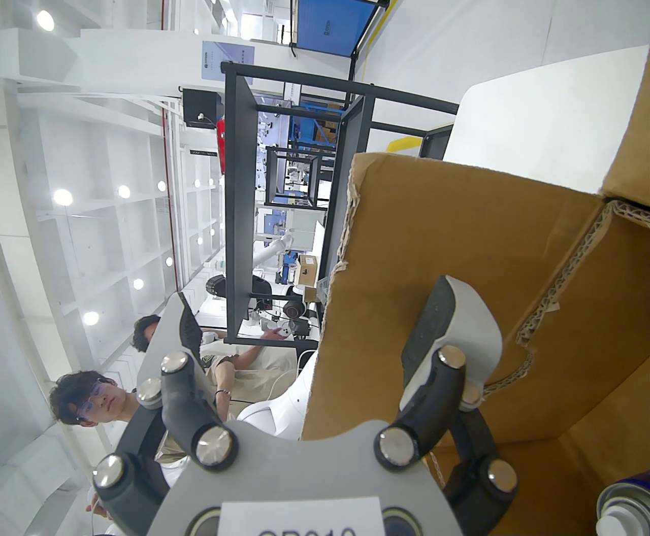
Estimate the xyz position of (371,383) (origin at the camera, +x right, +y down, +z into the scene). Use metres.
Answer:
(0.030, 0.063, 0.137)

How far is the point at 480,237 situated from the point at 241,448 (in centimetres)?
11.3

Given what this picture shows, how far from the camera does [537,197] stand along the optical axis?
0.093m

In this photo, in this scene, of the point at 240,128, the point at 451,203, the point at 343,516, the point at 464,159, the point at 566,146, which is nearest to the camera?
the point at 343,516

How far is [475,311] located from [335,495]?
0.068 m

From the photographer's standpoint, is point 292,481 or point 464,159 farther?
point 464,159

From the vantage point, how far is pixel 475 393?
73 mm

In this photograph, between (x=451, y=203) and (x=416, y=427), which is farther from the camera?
(x=451, y=203)

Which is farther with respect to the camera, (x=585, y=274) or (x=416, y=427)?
(x=585, y=274)

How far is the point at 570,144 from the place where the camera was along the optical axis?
246 millimetres

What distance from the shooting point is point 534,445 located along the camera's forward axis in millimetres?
226

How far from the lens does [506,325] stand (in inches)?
5.93

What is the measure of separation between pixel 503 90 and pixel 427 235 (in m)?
0.420

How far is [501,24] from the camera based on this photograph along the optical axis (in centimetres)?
100.4

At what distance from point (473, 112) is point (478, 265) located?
17.87 inches

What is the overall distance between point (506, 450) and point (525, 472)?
0.071 feet

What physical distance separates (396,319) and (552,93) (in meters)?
0.374

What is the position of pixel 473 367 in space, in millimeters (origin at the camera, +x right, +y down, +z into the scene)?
(49, 30, 75)

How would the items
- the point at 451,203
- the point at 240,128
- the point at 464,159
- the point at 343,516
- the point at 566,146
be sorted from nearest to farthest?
the point at 343,516 → the point at 451,203 → the point at 566,146 → the point at 464,159 → the point at 240,128

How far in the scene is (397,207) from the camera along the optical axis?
9.7 cm

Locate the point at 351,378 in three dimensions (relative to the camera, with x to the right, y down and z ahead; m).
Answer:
(0.019, 0.060, 0.136)

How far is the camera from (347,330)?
12.3 cm

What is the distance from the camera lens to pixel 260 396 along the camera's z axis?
0.908 meters
